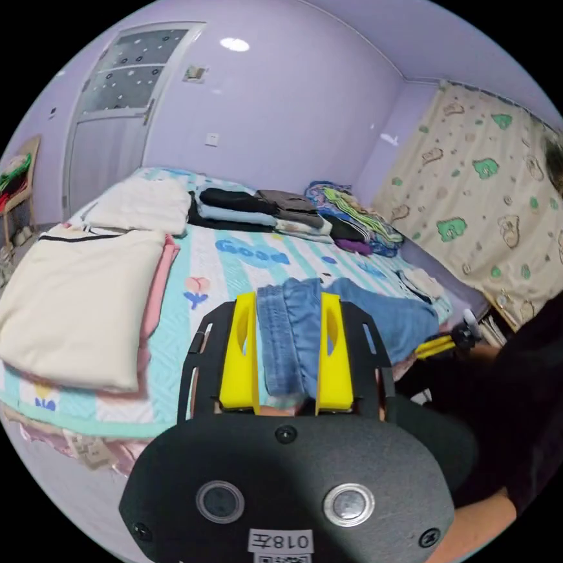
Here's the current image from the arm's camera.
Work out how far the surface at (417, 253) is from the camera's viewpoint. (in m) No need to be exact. Depth: 1.44 m.
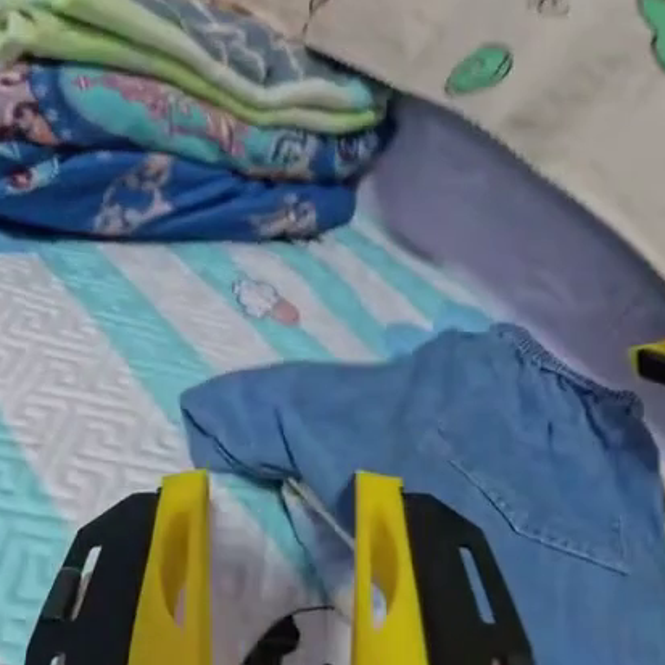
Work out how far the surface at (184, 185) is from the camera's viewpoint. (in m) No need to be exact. Depth: 0.49 m.
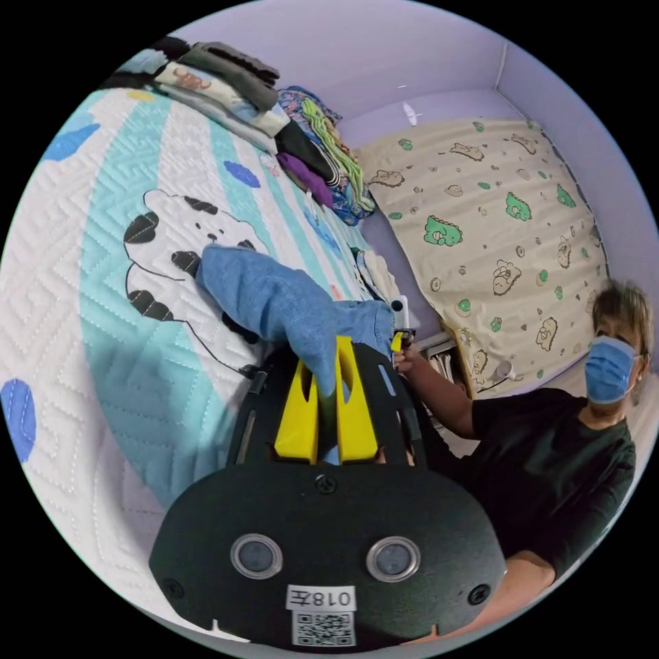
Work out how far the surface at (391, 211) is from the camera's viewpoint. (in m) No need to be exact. Depth: 1.11 m.
